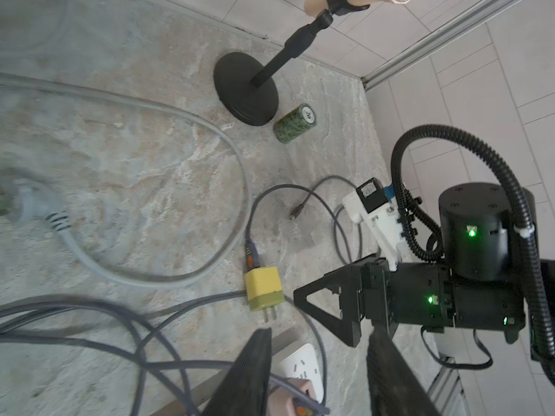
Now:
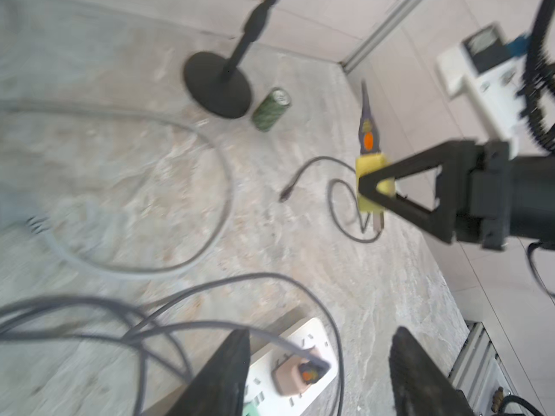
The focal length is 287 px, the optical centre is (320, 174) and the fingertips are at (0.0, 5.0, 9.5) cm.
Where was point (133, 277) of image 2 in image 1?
[142, 284]
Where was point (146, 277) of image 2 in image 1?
[155, 286]
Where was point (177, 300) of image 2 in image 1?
[182, 311]
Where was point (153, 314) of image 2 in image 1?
[158, 324]
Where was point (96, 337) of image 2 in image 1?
[100, 343]
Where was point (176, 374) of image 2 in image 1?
[172, 387]
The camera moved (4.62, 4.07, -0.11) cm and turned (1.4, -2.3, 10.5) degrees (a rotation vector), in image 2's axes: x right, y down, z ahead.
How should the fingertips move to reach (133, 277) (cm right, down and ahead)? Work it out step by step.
In image 1: (142, 284)
Lens distortion: small
Without the rotation = (142, 284) rotated by (-1.4, 2.3, -10.5) degrees = (179, 319)
Disparity in x = 179 - 133 = 46 px
Pixels from centre = 179 - 320 = -141 px
Depth = (focal length × move right - pixels from centre × move ahead) / disparity = (287 × 4.62 - (-141) × (-0.11)) / 46 = (1325.94 - 15.51) / 46 = 1310.43 / 46 = 28.5 cm
Right of the camera ≈ -18.6 cm
Down from the camera ≈ 9.5 cm
From the fingertips = (right, down, depth) - fingertips = (-18.6, 9.5, 28.5) - (0.0, 5.0, 9.5) = (-18.6, 4.5, 19.0) cm
Between the fingers? no
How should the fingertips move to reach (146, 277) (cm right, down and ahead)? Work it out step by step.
In image 1: (155, 286)
Lens distortion: small
Without the rotation = (155, 286) rotated by (-1.4, 2.3, -10.5) degrees = (192, 319)
Disparity in x = 192 - 146 = 46 px
Pixels from centre = 192 - 320 = -128 px
Depth = (focal length × move right - pixels from centre × move ahead) / disparity = (287 × 4.62 - (-128) × (-0.11)) / 46 = (1325.94 - 14.08) / 46 = 1311.86 / 46 = 28.5 cm
Right of the camera ≈ -17.3 cm
Down from the camera ≈ 9.5 cm
From the fingertips = (right, down, depth) - fingertips = (-17.3, 9.5, 28.5) - (0.0, 5.0, 9.5) = (-17.3, 4.5, 19.0) cm
Between the fingers? no
